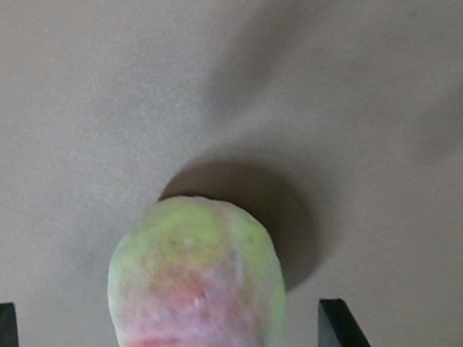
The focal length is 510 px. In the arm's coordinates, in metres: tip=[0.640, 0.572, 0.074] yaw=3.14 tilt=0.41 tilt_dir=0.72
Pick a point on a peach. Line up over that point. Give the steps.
Peach: at (197, 294)
Going straight down, the gripper lands at: (183, 282)
Gap right in the image ≈ 0.005 m
Gap up in the image ≈ -0.005 m
Image right, in the arm's axes = (cos(yaw), sin(yaw)) = (cos(3.14), sin(3.14)) = (-1.000, 0.002)
Image up, in the arm's axes = (-sin(yaw), cos(yaw)) = (-0.002, -1.000)
Move = gap right * image right + gap up * image up = 0.005 * (-1.000, 0.002) + (-0.005) * (-0.002, -1.000) = (-0.005, 0.005) m
Target = tip + move = (0.640, 0.572) + (-0.005, 0.005) = (0.635, 0.577) m
Length of the move = sqrt((-0.005)^2 + 0.005^2) = 0.007 m
Lined up before moving (within 0.02 m)? 0.007 < 0.02, so yes
